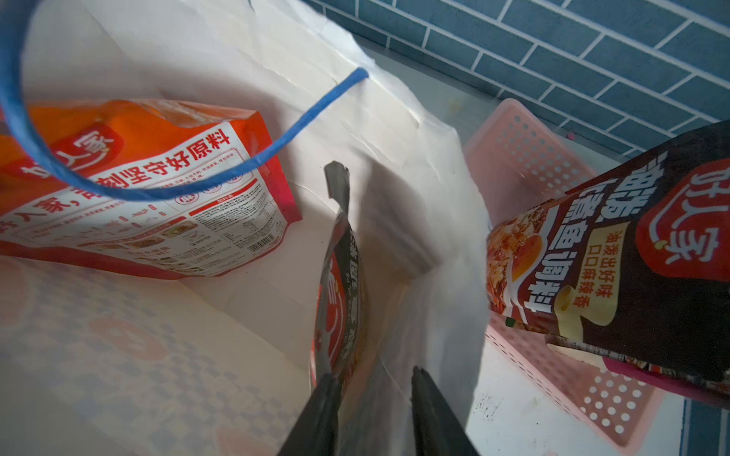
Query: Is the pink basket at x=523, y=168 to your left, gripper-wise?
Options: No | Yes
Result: No
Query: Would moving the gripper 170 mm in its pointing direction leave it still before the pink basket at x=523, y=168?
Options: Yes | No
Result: Yes
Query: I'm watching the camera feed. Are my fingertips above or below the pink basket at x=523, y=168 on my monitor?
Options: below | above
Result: below
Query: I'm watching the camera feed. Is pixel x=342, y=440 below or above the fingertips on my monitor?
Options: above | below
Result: below
